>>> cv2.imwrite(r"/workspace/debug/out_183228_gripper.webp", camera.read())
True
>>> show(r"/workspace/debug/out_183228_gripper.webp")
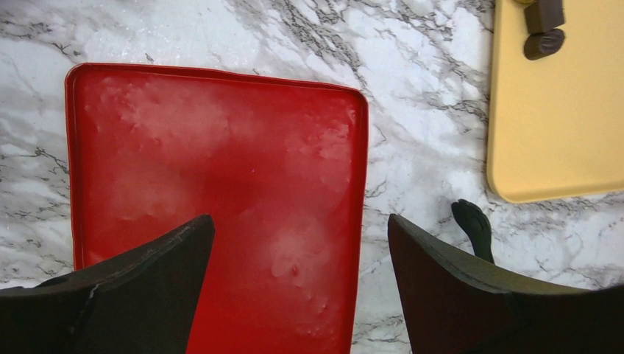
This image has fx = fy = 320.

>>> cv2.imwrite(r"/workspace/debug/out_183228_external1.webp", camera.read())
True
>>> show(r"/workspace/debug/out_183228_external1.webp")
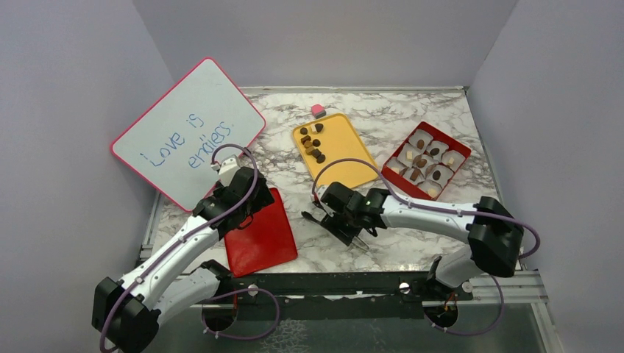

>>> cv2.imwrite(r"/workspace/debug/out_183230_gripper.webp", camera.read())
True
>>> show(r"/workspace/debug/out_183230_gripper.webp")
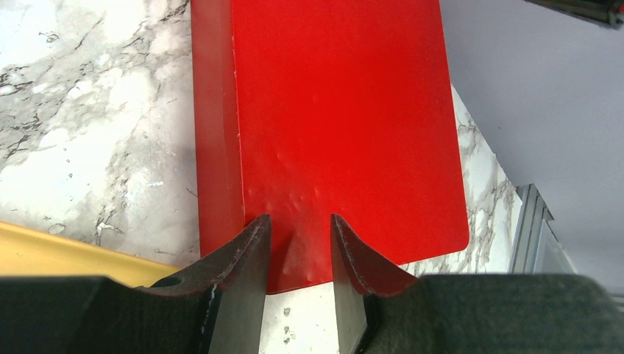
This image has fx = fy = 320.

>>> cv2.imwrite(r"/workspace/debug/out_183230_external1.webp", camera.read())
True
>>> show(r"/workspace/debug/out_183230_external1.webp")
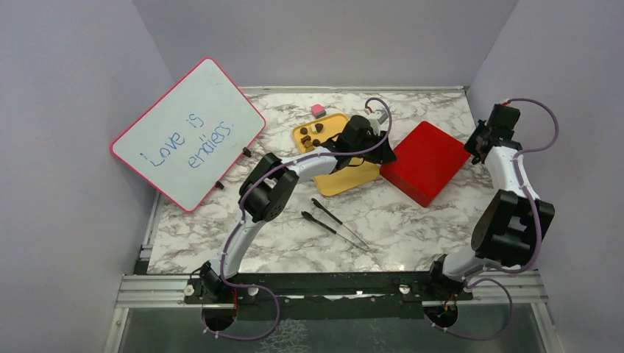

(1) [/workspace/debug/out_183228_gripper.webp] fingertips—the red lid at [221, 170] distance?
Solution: 10.6 centimetres
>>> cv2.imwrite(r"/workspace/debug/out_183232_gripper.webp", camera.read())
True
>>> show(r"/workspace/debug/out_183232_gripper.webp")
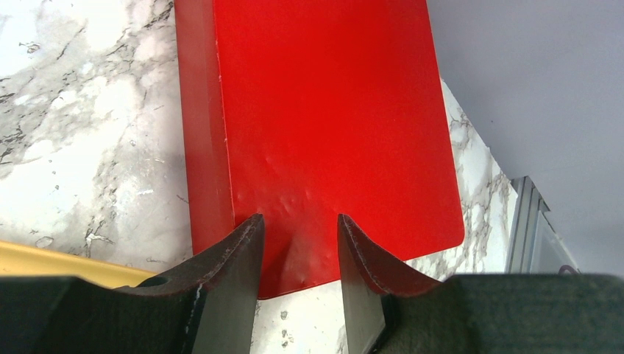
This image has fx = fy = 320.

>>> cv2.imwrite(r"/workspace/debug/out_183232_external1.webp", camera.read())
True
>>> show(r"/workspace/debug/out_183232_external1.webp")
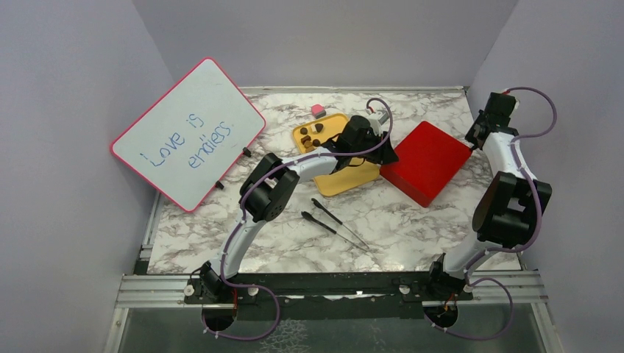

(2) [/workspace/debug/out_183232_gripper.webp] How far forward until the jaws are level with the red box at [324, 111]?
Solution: 7.2 centimetres
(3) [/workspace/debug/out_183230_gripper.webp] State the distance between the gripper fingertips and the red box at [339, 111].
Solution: 7.8 centimetres
